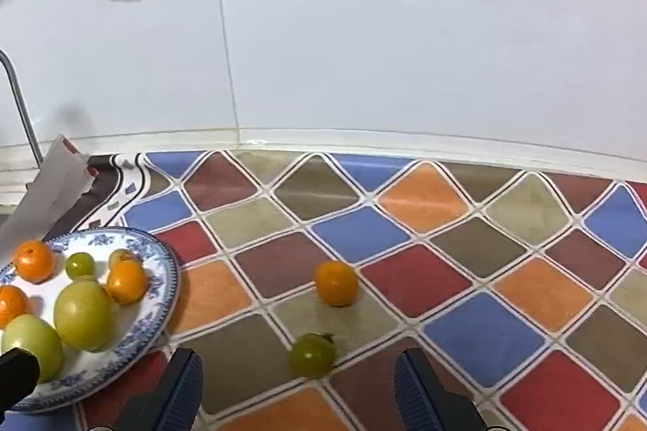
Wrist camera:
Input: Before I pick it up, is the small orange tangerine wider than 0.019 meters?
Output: Yep.
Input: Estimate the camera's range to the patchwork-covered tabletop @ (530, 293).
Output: About 0.296 meters.
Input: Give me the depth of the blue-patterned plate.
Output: About 0.294 meters.
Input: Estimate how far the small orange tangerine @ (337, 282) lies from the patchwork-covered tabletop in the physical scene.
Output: About 0.159 meters.
